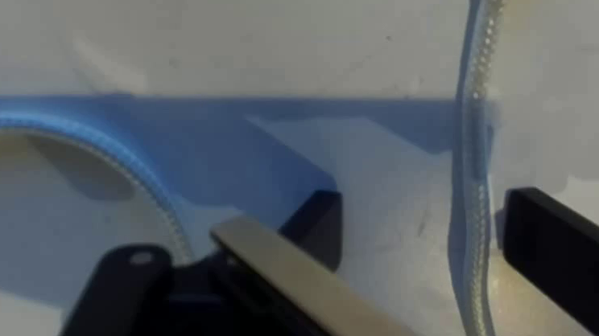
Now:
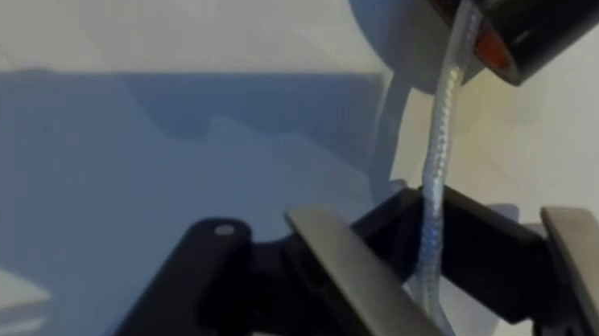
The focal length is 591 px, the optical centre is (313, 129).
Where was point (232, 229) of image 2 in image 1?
on the gripper
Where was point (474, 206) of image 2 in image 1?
on the gripper
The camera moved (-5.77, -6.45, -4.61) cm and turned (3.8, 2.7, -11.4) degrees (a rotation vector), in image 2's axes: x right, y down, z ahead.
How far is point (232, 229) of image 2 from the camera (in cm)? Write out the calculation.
In image 1: it moves with the camera, so can't triangulate
Estimated depth ≈ 12.1 cm
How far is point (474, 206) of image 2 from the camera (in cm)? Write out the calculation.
In image 1: it moves with the camera, so can't triangulate
Estimated depth ≈ 14.1 cm
